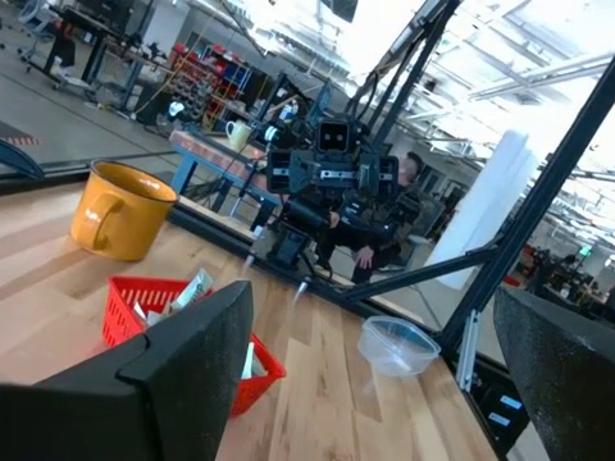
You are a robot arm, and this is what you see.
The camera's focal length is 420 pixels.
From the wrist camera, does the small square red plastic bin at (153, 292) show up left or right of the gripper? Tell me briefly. Confirmed: left.
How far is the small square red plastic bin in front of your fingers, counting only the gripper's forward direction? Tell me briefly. 268 millimeters more.
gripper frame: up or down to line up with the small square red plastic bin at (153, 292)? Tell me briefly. The gripper should go down.
